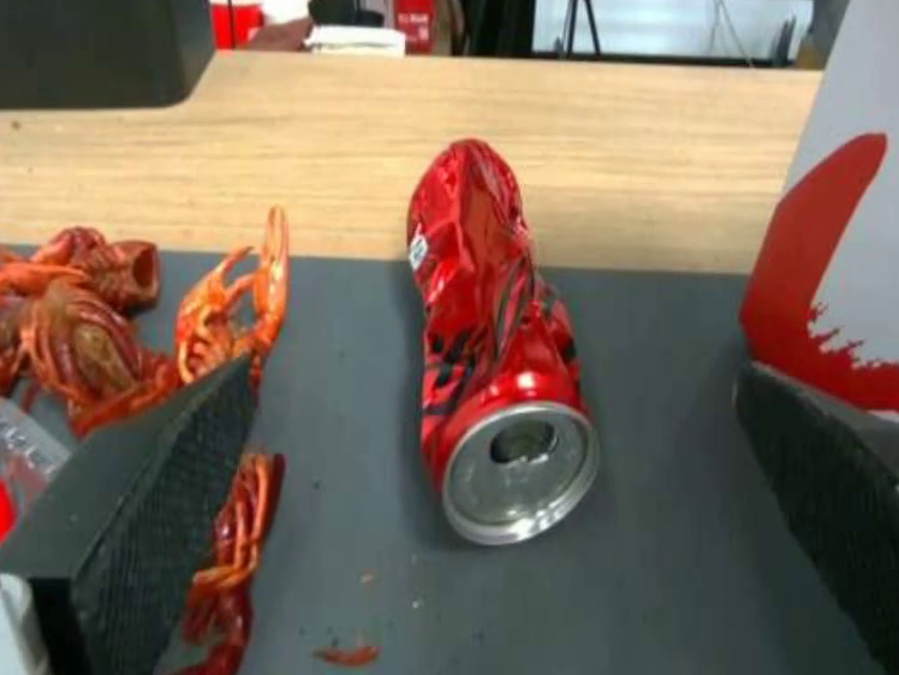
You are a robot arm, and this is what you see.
Q1. Edge to edge, how wide is the crushed red can?
A1. ~56 millimeters

Q2. Estimate how far from the lens the takeout bag is.
A2. ~166 millimeters

Q3. what depth is the crushed red can at
A3. ~191 millimeters

